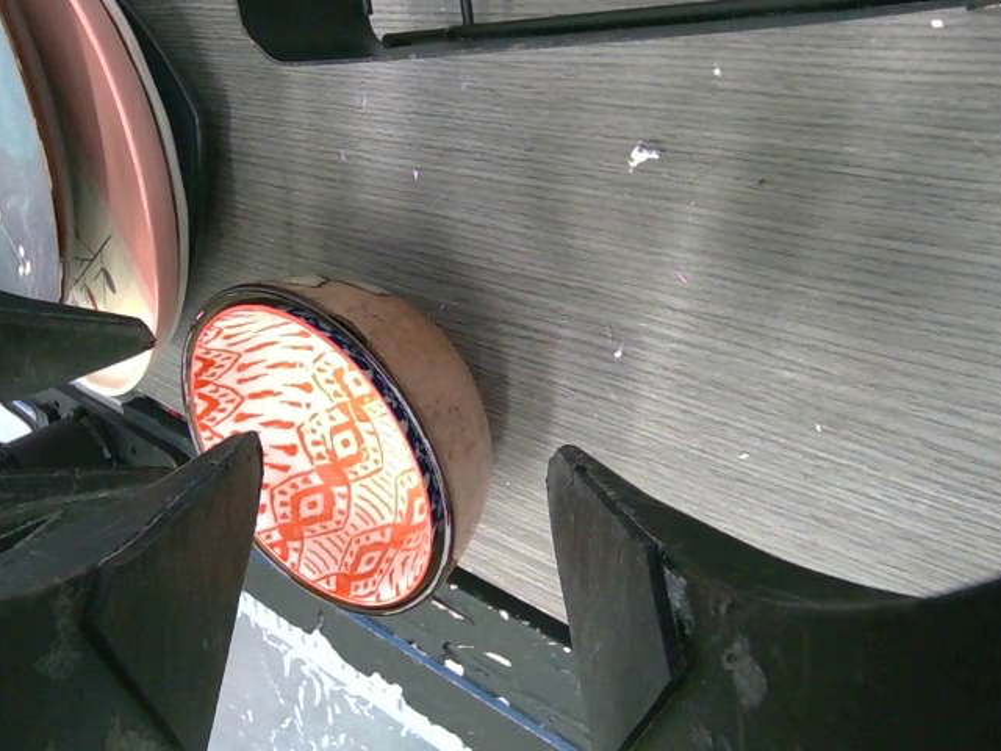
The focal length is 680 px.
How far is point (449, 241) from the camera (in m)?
0.24
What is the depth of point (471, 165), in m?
0.23
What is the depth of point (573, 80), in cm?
19.6
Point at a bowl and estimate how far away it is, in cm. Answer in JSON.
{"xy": [276, 351], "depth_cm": 26.6}
